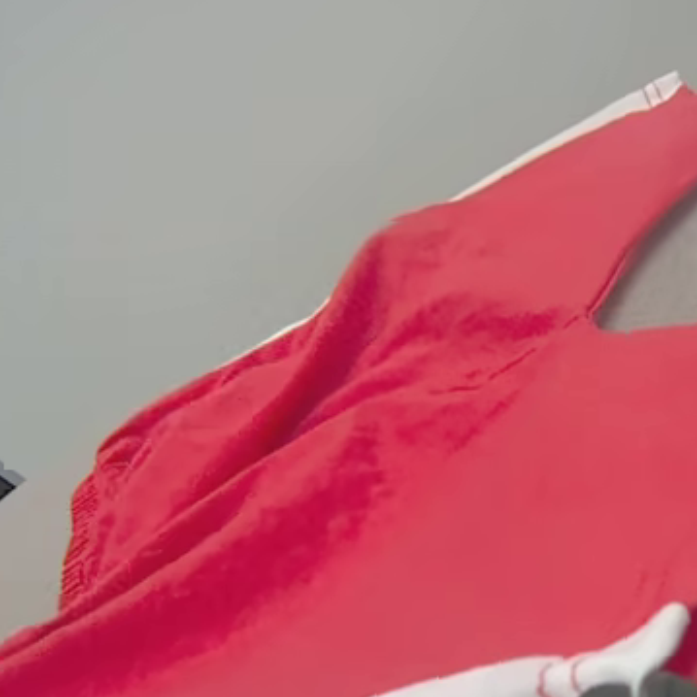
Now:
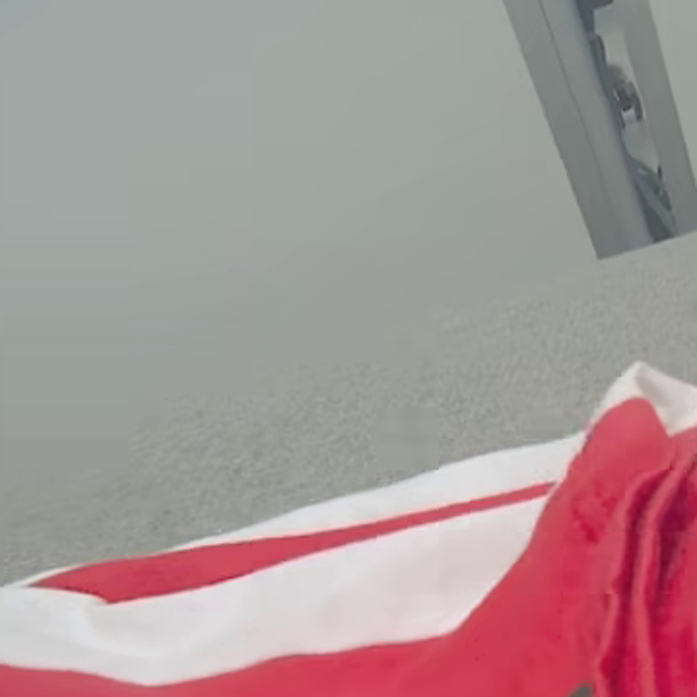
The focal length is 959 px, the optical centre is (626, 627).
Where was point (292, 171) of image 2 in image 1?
[556, 13]
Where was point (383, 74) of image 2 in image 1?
out of view
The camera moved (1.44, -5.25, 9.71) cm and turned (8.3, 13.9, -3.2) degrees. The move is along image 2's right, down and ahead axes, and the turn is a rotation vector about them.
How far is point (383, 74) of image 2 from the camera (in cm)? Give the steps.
Match in image 1: out of view, so can't triangulate
Estimated depth: about 53.3 cm
